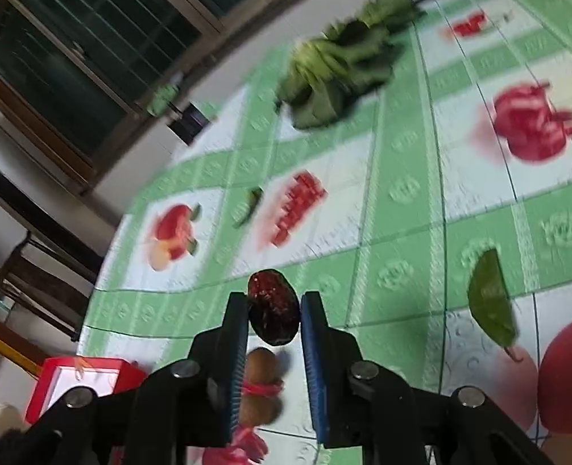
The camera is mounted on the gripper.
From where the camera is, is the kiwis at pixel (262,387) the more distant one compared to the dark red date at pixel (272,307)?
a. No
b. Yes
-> b
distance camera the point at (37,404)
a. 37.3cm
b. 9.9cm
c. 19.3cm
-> a
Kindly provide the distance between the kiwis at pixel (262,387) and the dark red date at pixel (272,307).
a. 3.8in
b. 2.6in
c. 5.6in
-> a
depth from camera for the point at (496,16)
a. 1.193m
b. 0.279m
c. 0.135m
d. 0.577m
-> b
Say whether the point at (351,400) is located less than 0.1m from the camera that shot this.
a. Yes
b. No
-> a
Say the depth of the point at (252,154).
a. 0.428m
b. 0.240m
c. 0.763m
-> a
